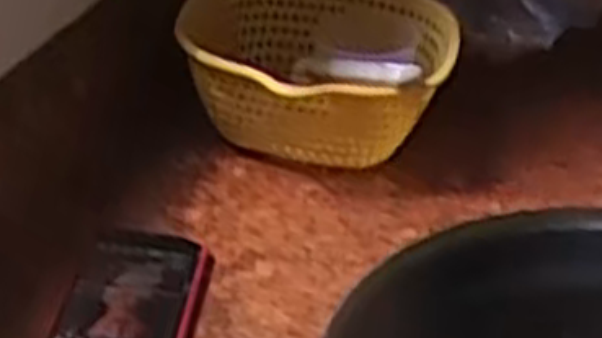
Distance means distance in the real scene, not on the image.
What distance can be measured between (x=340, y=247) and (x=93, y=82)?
0.579ft

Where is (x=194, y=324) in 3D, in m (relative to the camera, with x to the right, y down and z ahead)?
(-0.055, 0.081, 0.637)

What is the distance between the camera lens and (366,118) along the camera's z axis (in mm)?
740

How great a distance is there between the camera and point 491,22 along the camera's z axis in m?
0.870

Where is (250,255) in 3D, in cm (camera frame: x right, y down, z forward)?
(-2.9, 5.0, 70.1)

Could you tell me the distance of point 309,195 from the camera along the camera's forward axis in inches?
29.82

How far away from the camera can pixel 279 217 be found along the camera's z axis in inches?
28.70

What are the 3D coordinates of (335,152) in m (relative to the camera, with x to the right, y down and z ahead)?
(0.022, -0.010, 0.768)

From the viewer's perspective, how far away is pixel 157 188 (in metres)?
0.733

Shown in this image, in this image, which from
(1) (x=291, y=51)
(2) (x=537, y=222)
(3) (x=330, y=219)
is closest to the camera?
(2) (x=537, y=222)

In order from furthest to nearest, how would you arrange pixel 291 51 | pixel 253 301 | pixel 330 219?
pixel 291 51 > pixel 330 219 > pixel 253 301

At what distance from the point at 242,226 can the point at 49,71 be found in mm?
142

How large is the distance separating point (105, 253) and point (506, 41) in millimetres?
354

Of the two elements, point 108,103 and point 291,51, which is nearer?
point 108,103

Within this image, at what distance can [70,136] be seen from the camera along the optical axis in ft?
2.329

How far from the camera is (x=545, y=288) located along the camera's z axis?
1.961 feet

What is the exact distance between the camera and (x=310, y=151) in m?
0.770

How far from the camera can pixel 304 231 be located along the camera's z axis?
0.725m

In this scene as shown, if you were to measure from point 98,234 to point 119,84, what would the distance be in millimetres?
111

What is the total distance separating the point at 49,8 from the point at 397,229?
359 millimetres

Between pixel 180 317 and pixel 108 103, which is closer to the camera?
pixel 180 317

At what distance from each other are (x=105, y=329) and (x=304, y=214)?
0.547 ft
